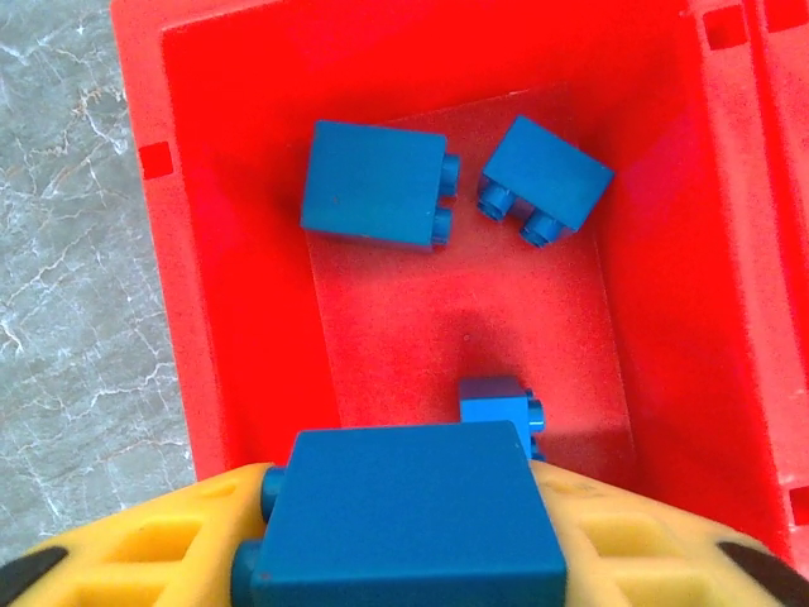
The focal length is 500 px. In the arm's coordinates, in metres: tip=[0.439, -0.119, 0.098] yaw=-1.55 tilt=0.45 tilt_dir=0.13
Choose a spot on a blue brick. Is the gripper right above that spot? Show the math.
Blue brick: at (406, 515)
Where the gripper would land: (404, 488)
Gap right in the image ≈ 0.002 m
Gap up in the image ≈ 0.006 m (as if seen from straight overhead; perspective puts the point's pixel below the landing spot)
Image right, in the arm's axes = (cos(yaw), sin(yaw)) = (cos(-1.55), sin(-1.55)) = (0.021, -1.000)
Image up, in the arm's axes = (-sin(yaw), cos(yaw)) = (1.000, 0.021)
Move = gap right × image right + gap up × image up = 0.002 × (0.021, -1.000) + 0.006 × (1.000, 0.021) = (0.006, -0.002) m
New position = tip + move = (0.439, -0.119) + (0.006, -0.002) = (0.445, -0.121) m
Length of the move = √(0.006² + (-0.002)²) = 0.006 m
Lined up (within 0.02 m)? 0.006 < 0.02, so yes
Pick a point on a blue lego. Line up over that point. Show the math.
Blue lego: at (377, 180)
Where the gripper would land: (404, 488)
Gap right in the image ≈ -0.010 m
Gap up in the image ≈ 0.069 m
Image right, in the arm's axes = (cos(yaw), sin(yaw)) = (cos(-1.55), sin(-1.55)) = (0.021, -1.000)
Image up, in the arm's axes = (-sin(yaw), cos(yaw)) = (1.000, 0.021)
Move = gap right × image right + gap up × image up = -0.010 × (0.021, -1.000) + 0.069 × (1.000, 0.021) = (0.069, 0.011) m
New position = tip + move = (0.439, -0.119) + (0.069, 0.011) = (0.508, -0.108) m
Length of the move = √(0.069² + 0.011²) = 0.070 m
Lined up before the move (within 0.02 m)? 0.070 ≥ 0.02, so no
